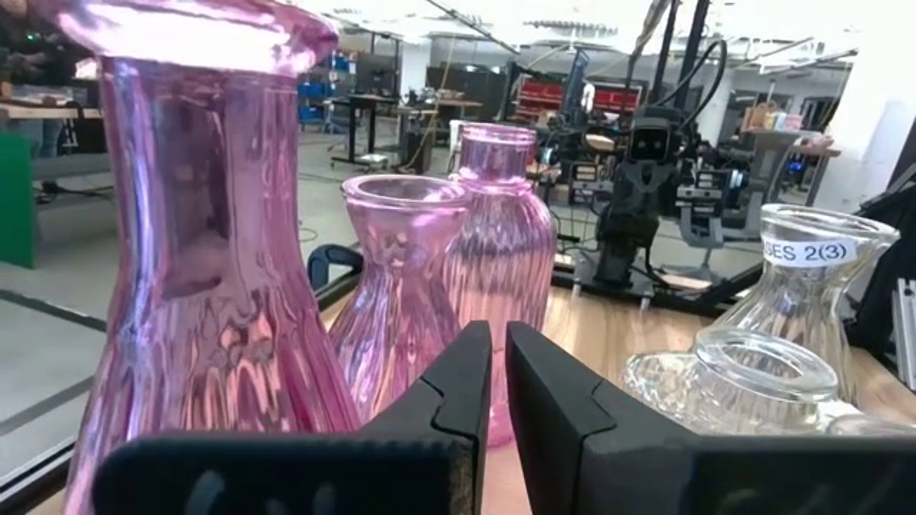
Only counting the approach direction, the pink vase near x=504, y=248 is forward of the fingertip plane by 6.8 cm.
